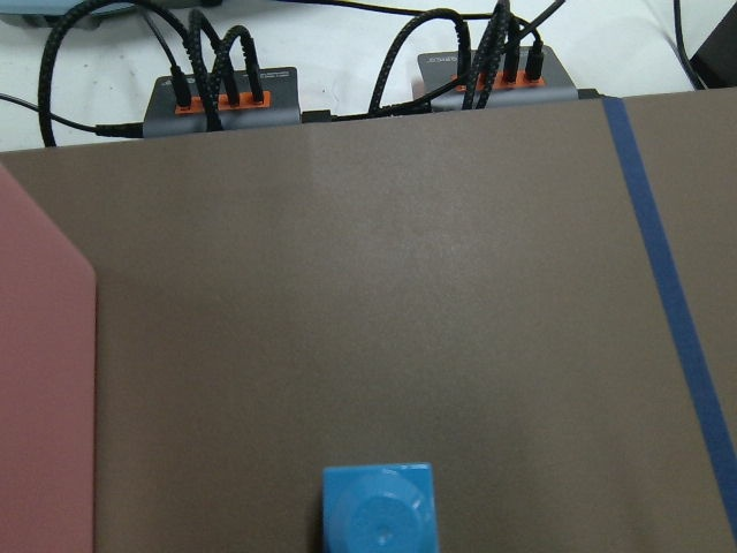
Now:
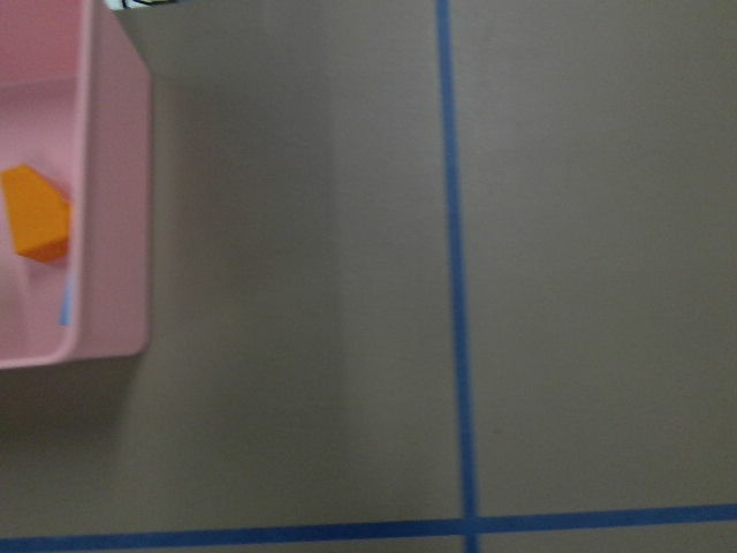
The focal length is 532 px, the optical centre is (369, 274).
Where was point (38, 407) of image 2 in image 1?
out of view
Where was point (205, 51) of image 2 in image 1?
[214, 230]
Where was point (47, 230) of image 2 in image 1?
out of view
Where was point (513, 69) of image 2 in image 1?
out of view
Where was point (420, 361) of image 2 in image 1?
out of view
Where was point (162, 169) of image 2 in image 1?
[123, 490]
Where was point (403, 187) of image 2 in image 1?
[644, 511]
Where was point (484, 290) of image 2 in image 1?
out of view
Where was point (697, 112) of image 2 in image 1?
out of view
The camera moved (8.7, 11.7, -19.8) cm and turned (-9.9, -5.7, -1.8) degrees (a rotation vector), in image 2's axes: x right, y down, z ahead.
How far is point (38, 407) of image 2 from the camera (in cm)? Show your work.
In image 1: out of view, so can't triangulate
Depth by eye ≈ 36.9 cm
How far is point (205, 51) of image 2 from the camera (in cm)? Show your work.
In image 1: (214, 230)
Lens distortion: small
Without the rotation = (214, 230) rotated by (9.9, 5.7, 1.8) degrees = (269, 133)
Parallax in y = 133 - 51 = 82 px
Pixels from centre = 133 - 274 = -141 px
Depth = (focal length · move down - pixels from centre · move ahead) / parallax = (532 · 11.7 - (-141) · (-19.8)) / 82 = (6224.4 - 2791.8) / 82 = 3432.6 / 82 = 41.9 cm
